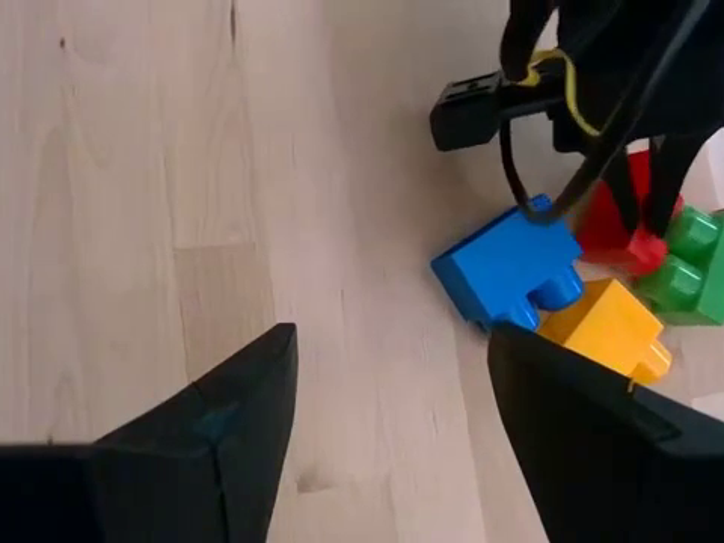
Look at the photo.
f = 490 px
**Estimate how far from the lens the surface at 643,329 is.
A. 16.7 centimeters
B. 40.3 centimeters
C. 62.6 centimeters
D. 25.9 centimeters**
D

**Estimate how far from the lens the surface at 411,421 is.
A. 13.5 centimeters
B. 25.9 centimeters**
B

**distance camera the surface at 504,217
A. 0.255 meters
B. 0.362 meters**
A

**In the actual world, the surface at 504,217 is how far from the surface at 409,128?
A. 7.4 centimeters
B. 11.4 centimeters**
A

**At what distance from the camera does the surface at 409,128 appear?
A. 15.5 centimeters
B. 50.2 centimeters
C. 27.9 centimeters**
C

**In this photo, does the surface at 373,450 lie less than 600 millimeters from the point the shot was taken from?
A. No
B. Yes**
B

